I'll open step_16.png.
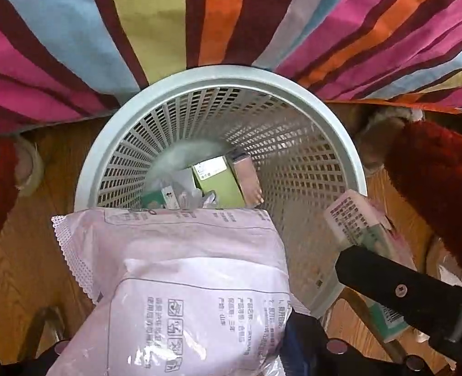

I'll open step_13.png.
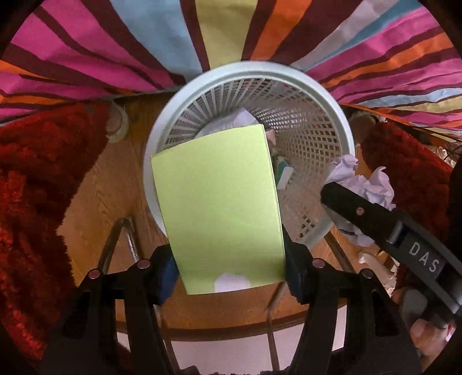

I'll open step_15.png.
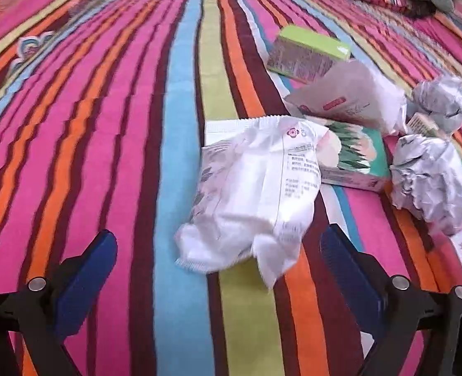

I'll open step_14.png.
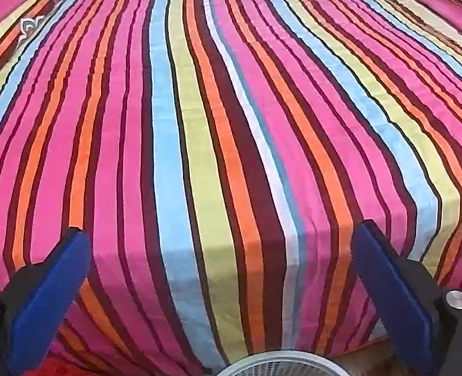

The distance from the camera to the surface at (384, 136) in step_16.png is 41.4 centimeters.
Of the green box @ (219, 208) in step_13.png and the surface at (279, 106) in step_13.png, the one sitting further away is the surface at (279, 106) in step_13.png.
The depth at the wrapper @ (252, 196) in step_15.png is 12.8 centimeters.
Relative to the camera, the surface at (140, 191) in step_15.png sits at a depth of 17.3 centimeters.
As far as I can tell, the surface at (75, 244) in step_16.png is 8.7 centimeters from the camera.
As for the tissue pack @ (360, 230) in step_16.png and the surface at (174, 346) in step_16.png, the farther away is the tissue pack @ (360, 230) in step_16.png.
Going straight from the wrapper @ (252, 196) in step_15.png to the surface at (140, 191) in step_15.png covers 8.7 centimeters.
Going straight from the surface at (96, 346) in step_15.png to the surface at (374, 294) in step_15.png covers 14.1 centimeters.
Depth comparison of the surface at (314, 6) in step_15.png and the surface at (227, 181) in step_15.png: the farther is the surface at (314, 6) in step_15.png.
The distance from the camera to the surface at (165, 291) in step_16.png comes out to 6.8 centimeters.
